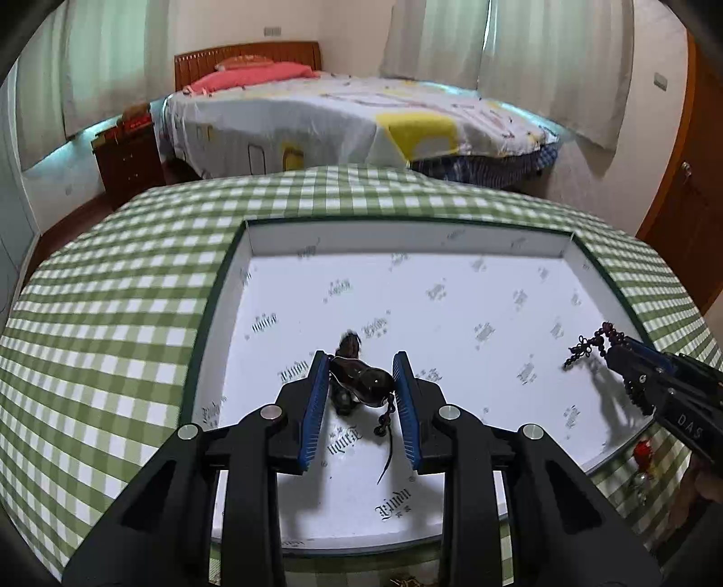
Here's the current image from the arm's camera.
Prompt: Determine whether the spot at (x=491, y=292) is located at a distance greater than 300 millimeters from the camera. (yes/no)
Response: no

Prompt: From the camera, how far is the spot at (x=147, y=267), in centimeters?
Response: The camera is 20.5 centimeters from the spot at (x=147, y=267).

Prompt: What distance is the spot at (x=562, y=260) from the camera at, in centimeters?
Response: 25.3 centimeters from the camera.

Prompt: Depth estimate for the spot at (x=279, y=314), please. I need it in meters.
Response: The camera is 0.181 meters from the spot at (x=279, y=314).

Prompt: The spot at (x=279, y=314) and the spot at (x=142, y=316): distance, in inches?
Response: Around 4.6 inches, point to point.

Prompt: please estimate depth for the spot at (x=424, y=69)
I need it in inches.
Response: Looks like 53.8 inches.

